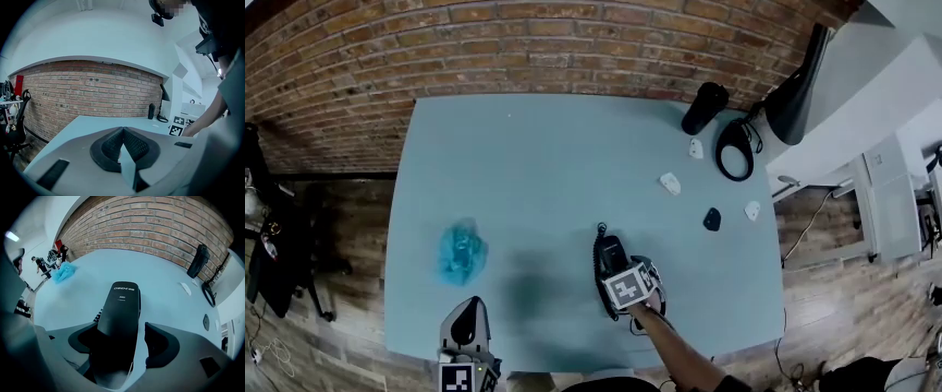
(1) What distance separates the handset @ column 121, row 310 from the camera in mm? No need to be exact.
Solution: 91 mm
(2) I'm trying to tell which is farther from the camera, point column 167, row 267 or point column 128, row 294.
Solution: point column 167, row 267
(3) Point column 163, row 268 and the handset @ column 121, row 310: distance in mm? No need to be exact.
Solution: 317 mm
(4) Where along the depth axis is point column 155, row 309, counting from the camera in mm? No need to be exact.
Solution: 131 mm
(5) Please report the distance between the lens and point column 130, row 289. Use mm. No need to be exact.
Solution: 106 mm
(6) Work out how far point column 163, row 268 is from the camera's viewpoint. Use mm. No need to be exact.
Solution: 254 mm
